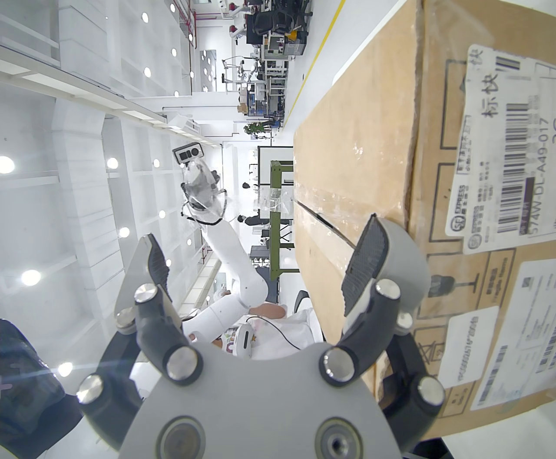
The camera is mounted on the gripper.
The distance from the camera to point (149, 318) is 0.067 m.
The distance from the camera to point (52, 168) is 3.423 m.
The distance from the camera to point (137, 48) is 4.505 m.
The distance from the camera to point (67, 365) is 3.322 m.
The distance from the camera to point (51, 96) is 3.249 m.
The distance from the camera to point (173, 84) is 5.813 m.
